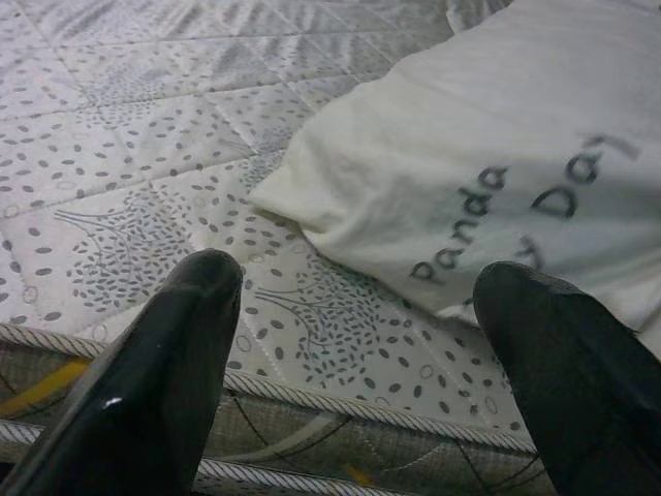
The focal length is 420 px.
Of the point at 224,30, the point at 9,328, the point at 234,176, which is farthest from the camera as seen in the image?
the point at 224,30

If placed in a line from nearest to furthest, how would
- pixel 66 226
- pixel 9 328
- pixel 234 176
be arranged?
pixel 9 328, pixel 66 226, pixel 234 176

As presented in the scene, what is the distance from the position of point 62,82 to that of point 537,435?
0.457 meters

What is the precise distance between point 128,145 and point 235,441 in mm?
252

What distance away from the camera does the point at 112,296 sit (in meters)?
0.267

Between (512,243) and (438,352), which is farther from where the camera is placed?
(438,352)

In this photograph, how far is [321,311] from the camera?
29.9cm

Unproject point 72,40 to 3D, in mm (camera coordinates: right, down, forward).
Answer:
(-268, -210, 426)

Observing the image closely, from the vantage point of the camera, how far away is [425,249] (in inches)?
11.21

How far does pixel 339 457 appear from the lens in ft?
0.894

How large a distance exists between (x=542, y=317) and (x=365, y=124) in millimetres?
259

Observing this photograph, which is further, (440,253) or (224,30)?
(224,30)

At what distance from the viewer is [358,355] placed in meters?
0.286

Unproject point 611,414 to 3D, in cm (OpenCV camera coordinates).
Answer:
(4.0, 2.4, 6.1)

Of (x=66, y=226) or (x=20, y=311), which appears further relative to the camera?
(x=66, y=226)

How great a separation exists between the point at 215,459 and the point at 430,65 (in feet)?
1.093

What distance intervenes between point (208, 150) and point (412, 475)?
0.999 feet

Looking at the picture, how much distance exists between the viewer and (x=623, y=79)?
1.015 feet

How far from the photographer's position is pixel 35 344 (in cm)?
24.2

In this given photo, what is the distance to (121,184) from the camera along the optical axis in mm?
325

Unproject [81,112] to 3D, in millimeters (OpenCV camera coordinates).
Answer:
(-222, -118, 363)

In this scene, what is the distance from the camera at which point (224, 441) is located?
0.864ft

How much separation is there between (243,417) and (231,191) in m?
0.179
